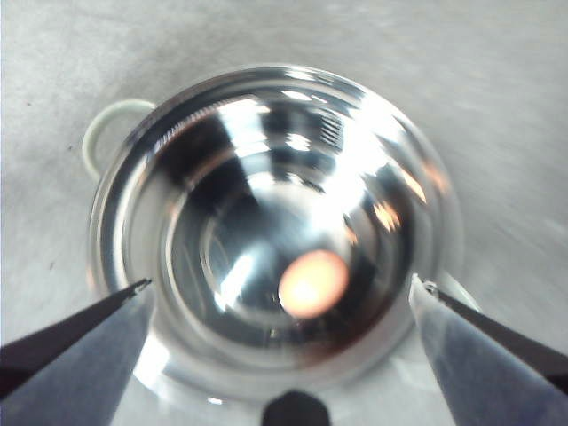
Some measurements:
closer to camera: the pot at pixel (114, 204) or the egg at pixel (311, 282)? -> The pot
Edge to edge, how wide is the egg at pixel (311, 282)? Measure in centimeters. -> Approximately 6.6 cm
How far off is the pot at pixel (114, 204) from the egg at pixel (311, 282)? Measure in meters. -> Approximately 0.165 m
